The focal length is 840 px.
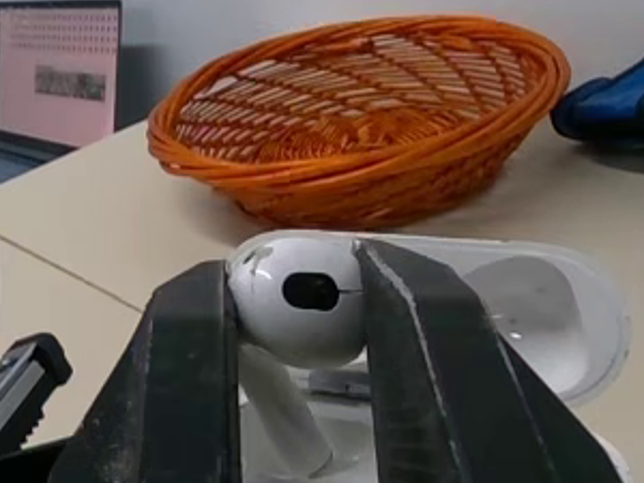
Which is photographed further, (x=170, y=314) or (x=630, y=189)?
(x=630, y=189)

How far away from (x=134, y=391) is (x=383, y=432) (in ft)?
0.084

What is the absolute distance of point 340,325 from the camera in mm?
95

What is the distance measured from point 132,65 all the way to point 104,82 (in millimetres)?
58

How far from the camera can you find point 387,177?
1.537ft

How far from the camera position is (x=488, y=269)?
10.5cm

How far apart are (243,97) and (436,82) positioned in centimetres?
14.8

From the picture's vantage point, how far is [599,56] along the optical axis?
636mm

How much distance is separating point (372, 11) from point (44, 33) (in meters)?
0.495

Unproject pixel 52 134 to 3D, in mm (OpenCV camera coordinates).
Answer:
(-346, -137, 1044)

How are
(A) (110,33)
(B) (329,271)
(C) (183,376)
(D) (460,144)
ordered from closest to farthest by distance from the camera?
(C) (183,376) → (B) (329,271) → (D) (460,144) → (A) (110,33)

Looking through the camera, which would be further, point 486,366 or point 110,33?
point 110,33

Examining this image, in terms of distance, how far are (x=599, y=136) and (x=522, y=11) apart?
14.6 cm

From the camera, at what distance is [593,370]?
10.6 cm

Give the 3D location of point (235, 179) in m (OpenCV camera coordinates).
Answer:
(-0.050, -0.035, 0.469)

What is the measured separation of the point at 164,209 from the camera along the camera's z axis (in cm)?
58.8

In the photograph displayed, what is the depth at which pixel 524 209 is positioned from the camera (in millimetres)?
523

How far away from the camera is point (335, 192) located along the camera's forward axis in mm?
469

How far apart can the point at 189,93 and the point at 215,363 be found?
56.1 centimetres

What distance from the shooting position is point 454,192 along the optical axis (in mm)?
520

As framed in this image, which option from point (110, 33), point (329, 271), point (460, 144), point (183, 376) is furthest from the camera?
point (110, 33)

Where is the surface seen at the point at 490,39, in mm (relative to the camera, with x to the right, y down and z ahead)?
(120, -145, 615)

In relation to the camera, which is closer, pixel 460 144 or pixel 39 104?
pixel 460 144
